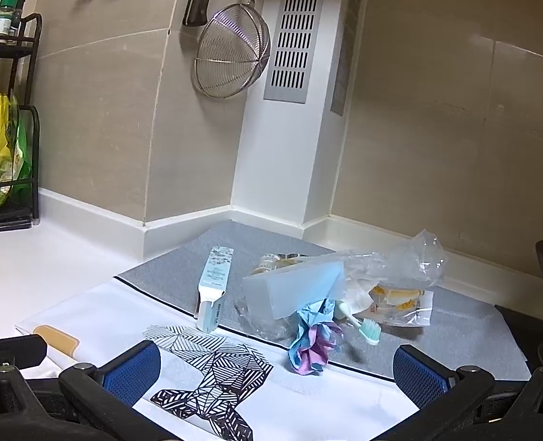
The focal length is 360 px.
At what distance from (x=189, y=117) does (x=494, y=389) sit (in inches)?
20.36

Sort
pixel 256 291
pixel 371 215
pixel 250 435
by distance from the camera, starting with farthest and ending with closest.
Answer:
pixel 371 215
pixel 256 291
pixel 250 435

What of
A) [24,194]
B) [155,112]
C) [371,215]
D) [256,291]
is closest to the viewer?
[256,291]

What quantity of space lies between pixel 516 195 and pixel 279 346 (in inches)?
21.68

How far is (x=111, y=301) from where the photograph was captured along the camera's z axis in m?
0.34

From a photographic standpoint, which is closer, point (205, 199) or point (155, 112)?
point (155, 112)

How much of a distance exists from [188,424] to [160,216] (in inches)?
14.10

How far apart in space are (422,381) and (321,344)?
0.728 ft

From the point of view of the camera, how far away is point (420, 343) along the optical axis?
0.37 meters

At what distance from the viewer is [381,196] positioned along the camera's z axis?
693 millimetres

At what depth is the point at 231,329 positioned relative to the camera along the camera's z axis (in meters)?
0.35

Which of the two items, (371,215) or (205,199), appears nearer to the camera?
(205,199)

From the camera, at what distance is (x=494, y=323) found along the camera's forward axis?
0.42m

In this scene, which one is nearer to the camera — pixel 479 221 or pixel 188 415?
pixel 188 415

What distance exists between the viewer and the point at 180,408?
210mm

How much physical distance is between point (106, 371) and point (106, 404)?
27 mm

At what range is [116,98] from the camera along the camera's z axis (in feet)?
1.56

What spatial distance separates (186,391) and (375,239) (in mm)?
546

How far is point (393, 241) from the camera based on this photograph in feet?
2.23

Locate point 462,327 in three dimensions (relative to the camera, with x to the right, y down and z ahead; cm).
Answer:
(25.7, 13.8, 41.5)

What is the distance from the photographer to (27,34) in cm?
53.7

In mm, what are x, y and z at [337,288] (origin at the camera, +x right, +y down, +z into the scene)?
(70, 72, 372)

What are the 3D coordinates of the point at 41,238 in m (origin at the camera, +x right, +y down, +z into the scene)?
(-0.392, 0.020, 0.519)
